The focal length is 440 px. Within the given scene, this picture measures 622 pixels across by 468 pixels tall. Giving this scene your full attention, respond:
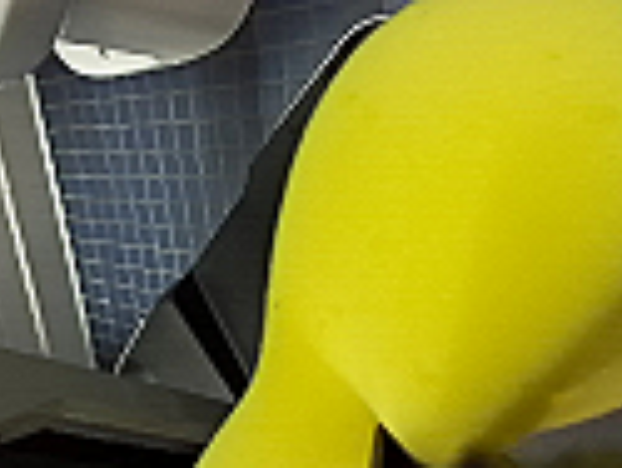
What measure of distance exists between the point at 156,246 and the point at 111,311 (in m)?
0.291

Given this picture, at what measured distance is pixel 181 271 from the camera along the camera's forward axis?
967mm

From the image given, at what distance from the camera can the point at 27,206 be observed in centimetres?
108.4

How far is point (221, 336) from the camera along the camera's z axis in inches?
22.10

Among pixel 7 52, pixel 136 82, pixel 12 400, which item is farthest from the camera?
pixel 136 82

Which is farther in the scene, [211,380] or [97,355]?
[97,355]

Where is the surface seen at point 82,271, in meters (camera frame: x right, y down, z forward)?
(-0.597, 0.098, 1.180)

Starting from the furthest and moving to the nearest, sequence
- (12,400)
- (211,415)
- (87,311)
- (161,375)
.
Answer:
(87,311) → (161,375) → (211,415) → (12,400)

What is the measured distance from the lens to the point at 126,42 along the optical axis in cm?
66.9

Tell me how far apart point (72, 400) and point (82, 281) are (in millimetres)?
1024

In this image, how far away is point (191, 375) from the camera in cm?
56.0

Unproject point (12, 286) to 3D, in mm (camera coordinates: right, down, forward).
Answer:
(-702, 124, 1070)

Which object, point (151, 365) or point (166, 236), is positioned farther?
point (166, 236)

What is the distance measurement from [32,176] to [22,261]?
204mm

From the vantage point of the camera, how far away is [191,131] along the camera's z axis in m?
0.849

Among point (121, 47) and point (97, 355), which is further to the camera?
point (97, 355)

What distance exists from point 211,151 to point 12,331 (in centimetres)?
69.1

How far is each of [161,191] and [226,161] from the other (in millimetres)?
198

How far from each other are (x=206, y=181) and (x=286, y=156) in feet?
1.581

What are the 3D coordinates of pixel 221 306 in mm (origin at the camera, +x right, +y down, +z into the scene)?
(-113, 92, 562)

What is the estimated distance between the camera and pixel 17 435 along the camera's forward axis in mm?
263

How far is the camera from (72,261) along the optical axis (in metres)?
1.182

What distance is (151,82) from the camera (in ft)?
2.851
